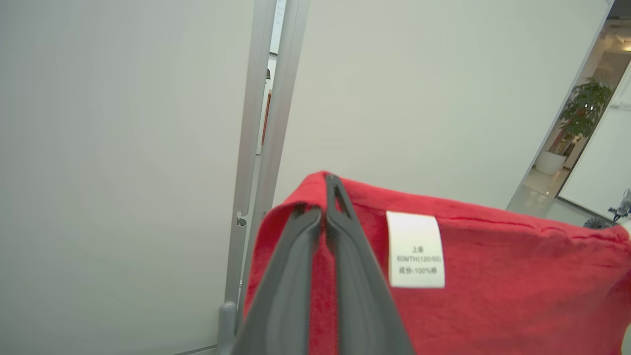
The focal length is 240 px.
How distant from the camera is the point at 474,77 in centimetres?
61.3

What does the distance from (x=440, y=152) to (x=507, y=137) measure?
0.292 m

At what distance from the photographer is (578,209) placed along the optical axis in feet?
8.997

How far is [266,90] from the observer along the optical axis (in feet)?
1.450

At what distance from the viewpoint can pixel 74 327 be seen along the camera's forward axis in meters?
0.459

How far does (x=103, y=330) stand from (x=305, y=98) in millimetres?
654

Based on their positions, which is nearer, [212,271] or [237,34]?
[237,34]

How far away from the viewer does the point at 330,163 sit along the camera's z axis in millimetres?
549

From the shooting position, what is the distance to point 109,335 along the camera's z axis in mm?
496

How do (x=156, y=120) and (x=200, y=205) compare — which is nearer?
(x=156, y=120)

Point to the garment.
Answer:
(512,290)

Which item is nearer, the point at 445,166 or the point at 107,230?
the point at 107,230

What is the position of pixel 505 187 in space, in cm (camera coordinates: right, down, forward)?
(70.0, 6.3, 86.8)

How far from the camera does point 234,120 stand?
1.428 ft

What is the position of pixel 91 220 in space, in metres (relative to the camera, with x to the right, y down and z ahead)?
(-0.390, 0.087, 0.402)

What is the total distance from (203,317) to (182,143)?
17.54 inches

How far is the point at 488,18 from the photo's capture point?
559 millimetres

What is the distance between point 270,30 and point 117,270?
53.5 centimetres
